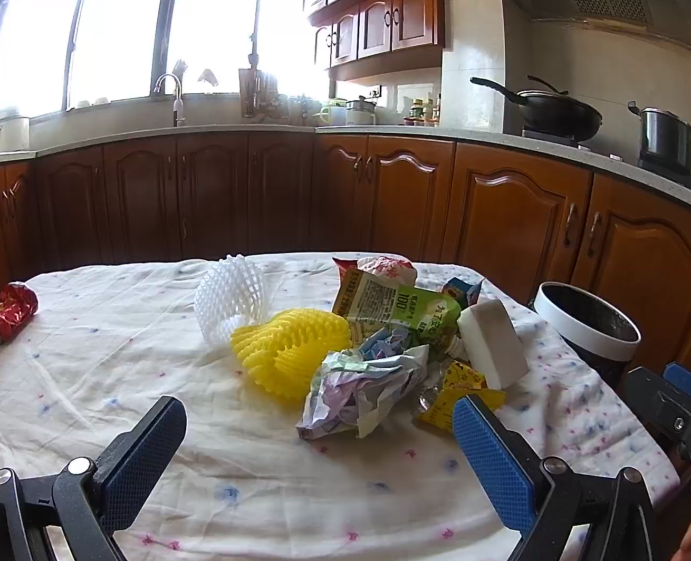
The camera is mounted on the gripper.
**Quick one: depth of the green pouch at pixel (396, 311)?
(a) 0.479 m
(b) 0.126 m
(c) 0.307 m
(d) 0.196 m**
(c)

**Answer this for the image: the cloth-covered worktop at pixel (238, 491) closer to the camera than the spot at pixel (385, 78)?
(a) Yes
(b) No**
(a)

**Which one is closer to the lens, the spot at pixel (380, 448) or the spot at pixel (216, 45), in this image?
(a) the spot at pixel (380, 448)
(b) the spot at pixel (216, 45)**
(a)

